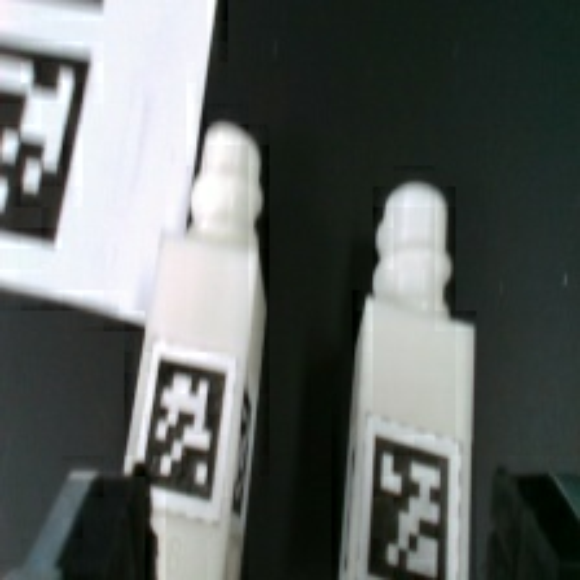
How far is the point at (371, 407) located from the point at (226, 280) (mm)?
45 millimeters
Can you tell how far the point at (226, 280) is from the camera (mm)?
118 millimeters
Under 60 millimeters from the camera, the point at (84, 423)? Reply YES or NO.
NO
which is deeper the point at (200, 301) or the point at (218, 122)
The point at (218, 122)
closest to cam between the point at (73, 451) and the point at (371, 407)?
The point at (371, 407)
